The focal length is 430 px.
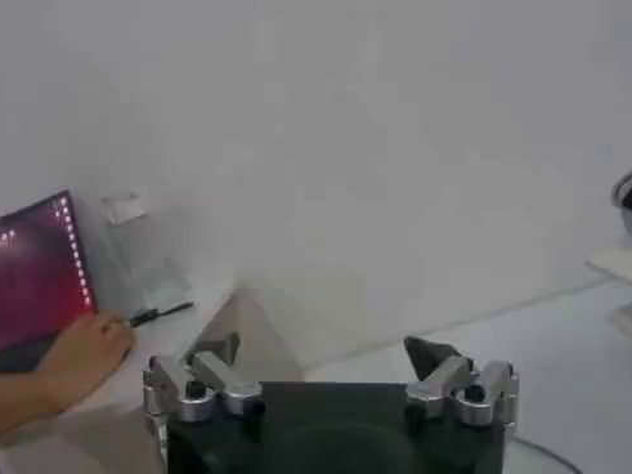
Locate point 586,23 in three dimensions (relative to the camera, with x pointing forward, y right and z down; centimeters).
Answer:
(61.1, 38.3, -30.2)

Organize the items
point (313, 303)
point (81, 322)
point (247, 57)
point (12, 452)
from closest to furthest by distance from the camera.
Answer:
point (81, 322) → point (247, 57) → point (313, 303) → point (12, 452)

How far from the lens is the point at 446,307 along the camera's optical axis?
0.719m

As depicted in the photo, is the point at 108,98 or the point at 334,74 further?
the point at 108,98

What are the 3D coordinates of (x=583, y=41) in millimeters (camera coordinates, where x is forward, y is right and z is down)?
(616, 383, -279)

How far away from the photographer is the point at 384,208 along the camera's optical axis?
2.294ft

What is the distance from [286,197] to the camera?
2.351ft

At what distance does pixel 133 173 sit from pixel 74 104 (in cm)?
15.7

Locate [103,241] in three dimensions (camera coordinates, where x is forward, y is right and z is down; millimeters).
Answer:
(781, -396, 8)

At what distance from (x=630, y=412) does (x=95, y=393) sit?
1.846ft

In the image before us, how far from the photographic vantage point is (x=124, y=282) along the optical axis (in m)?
0.791

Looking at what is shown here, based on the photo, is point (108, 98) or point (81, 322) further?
point (108, 98)

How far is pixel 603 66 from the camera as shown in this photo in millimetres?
621

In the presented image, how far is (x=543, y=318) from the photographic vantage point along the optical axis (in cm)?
64.7

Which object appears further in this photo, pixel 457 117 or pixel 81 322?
pixel 457 117

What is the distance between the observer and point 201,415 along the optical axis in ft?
0.422

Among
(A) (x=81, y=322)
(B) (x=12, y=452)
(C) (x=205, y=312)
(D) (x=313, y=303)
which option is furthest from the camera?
(B) (x=12, y=452)

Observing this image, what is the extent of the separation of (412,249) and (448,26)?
1.119 feet

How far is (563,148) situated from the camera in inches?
25.60

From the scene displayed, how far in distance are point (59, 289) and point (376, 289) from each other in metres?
0.569

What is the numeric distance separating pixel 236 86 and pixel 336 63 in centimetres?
16.6

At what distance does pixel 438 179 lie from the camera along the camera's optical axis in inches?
26.77

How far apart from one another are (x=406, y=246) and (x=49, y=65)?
2.265 ft
